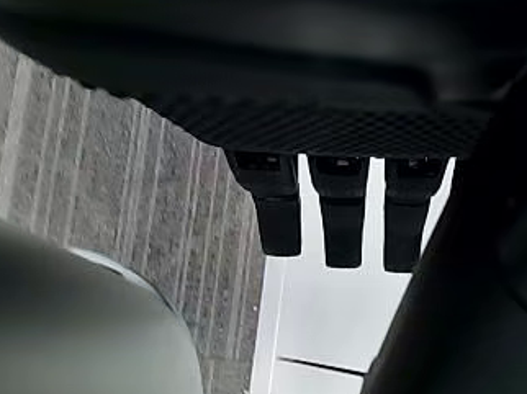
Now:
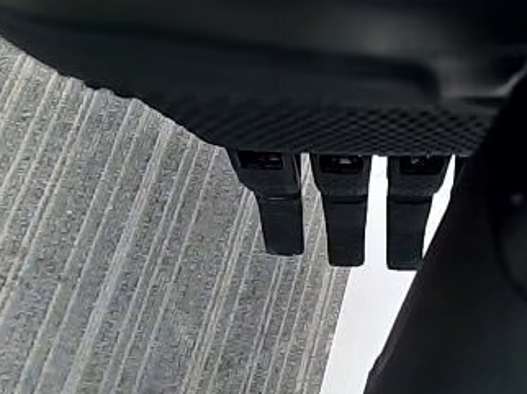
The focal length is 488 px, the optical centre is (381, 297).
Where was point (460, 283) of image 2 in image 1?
on the gripper
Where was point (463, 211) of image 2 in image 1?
on the gripper
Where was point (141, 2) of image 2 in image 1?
on the gripper
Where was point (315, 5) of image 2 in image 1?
on the gripper
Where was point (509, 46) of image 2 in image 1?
on the gripper
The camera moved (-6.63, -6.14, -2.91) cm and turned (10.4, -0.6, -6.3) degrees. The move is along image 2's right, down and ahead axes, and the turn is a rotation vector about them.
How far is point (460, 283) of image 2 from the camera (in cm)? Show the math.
Match in image 1: it moves with the camera, so can't triangulate
Depth by eye ≈ 5.5 cm
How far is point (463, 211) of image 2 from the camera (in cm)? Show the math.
Match in image 1: it moves with the camera, so can't triangulate
Depth by eye ≈ 5.4 cm
